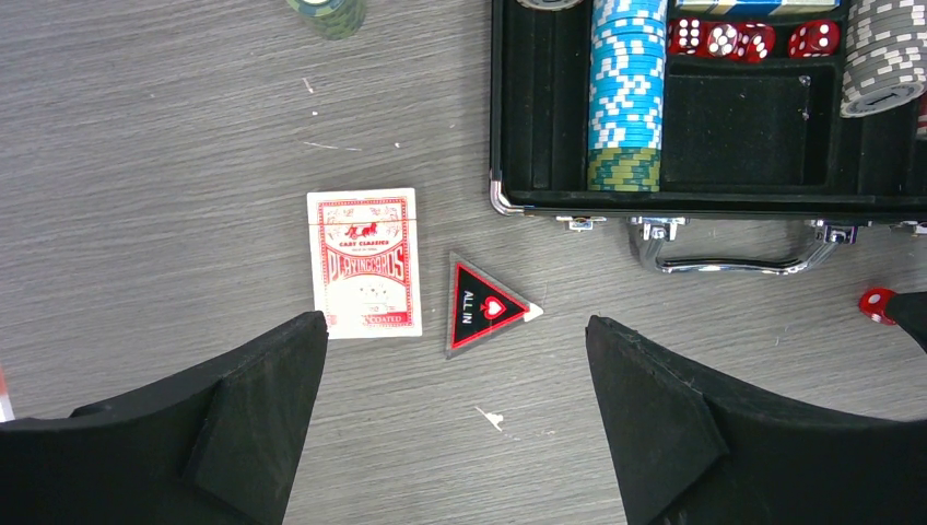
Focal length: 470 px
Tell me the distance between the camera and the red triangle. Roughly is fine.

around 30 centimeters

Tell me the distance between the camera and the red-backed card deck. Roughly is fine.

around 29 centimeters

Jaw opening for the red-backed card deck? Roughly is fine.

around 6 centimeters

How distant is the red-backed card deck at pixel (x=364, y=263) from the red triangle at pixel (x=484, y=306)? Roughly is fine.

around 8 centimeters

